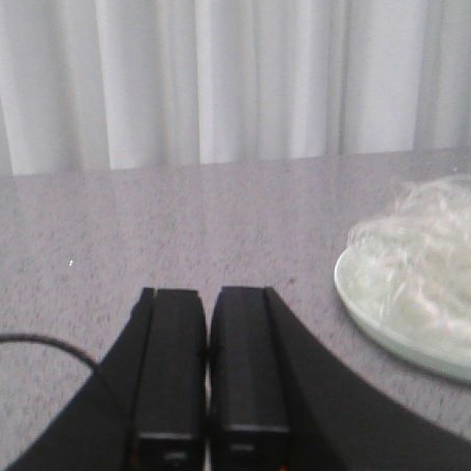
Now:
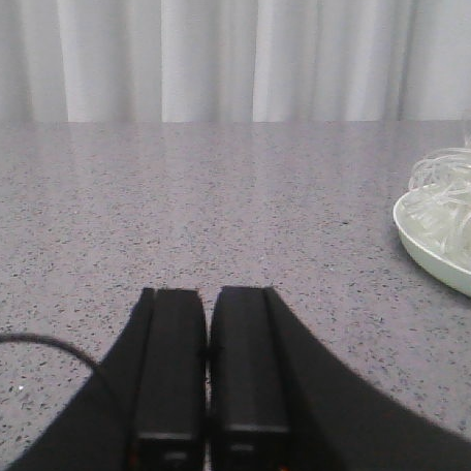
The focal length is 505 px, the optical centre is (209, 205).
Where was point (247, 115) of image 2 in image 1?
[195, 156]
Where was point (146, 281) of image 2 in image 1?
hidden
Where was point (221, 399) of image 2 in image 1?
on the gripper
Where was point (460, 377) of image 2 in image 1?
hidden
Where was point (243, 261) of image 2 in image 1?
hidden
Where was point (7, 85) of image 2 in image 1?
out of view
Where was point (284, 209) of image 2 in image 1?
[233, 269]
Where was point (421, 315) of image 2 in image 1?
hidden
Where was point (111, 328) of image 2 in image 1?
hidden
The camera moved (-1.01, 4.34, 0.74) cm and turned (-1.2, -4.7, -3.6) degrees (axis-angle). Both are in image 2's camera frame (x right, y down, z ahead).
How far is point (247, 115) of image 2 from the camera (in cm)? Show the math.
Match in image 1: (195, 156)
Lens distortion: small
With the camera's turn undone = (195, 156) rotated by (1.2, 4.7, 3.6) degrees = (240, 146)
Parallax in y = 146 - 115 = 31 px
Pixels from centre = 146 - 205 = -59 px
Depth = (focal length · move down - pixels from centre · move ahead) / parallax = (505 · 4.34 - (-59) · 0.74) / 31 = (2191.7 - (-43.66)) / 31 = 2235.36 / 31 = 72.1 cm
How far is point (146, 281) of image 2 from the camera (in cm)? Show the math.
Match in image 1: hidden, so can't triangulate
Depth by eye ≈ 30.7 cm
